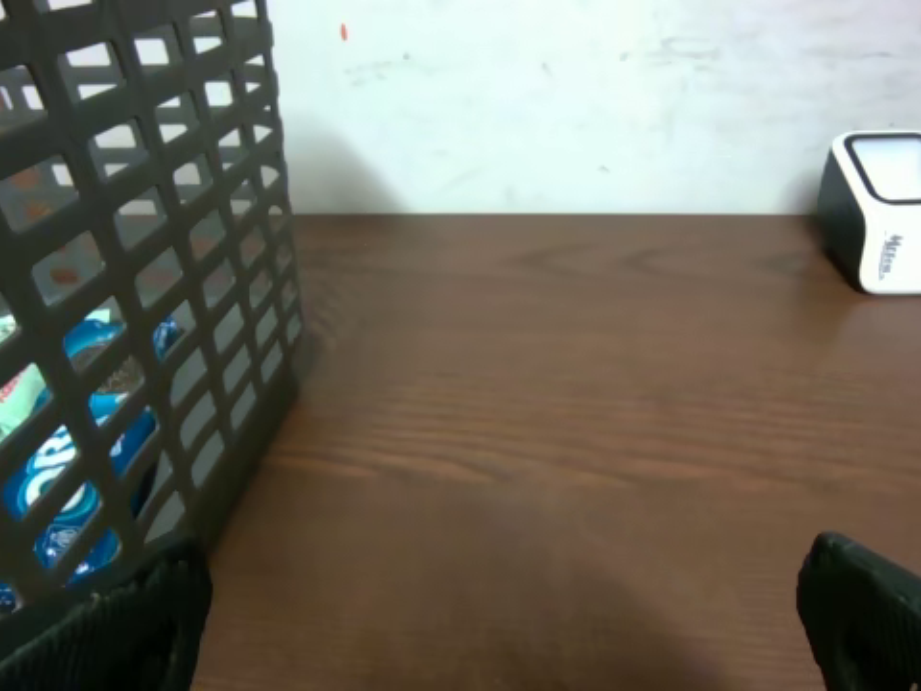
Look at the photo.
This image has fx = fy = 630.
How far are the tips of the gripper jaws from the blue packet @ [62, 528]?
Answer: 169 millimeters.
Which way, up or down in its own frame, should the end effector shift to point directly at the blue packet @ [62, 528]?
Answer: Down.
